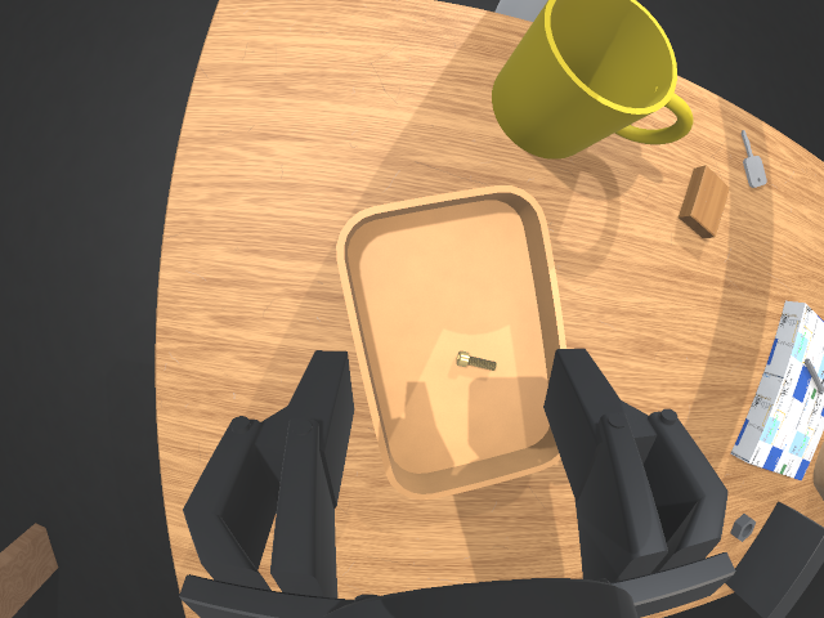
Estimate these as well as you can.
Input: In the gripper's own frame, what's the up/down move from the current aim to the block at <704, 202>? Measure in cm.
Output: up by 3.1
Input: How far should the hand move laterally to line up with the nut? Measure in cm.
Output: right by 32.6
Input: To aim at the box at <787, 398>, where should the TCP go, across and up or down? Measure in cm.
Output: right by 32.4; down by 11.6
